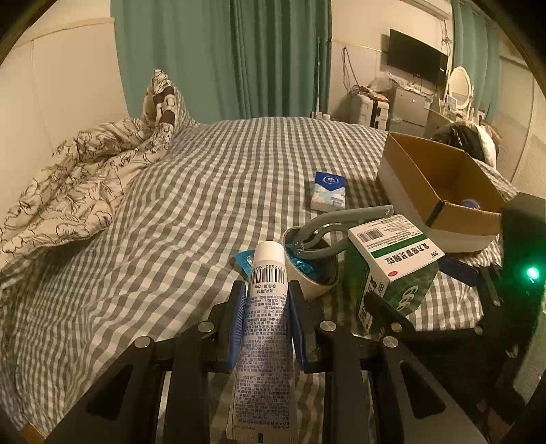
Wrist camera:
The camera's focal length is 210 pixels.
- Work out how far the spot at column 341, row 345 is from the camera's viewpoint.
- 0.07 m.
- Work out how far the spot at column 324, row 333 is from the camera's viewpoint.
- 0.08 m.
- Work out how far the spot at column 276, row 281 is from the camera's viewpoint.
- 0.11 m.
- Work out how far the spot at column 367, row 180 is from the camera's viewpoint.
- 0.37 m.
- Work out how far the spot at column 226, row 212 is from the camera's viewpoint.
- 0.31 m.
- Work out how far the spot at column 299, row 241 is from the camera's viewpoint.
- 0.25 m.
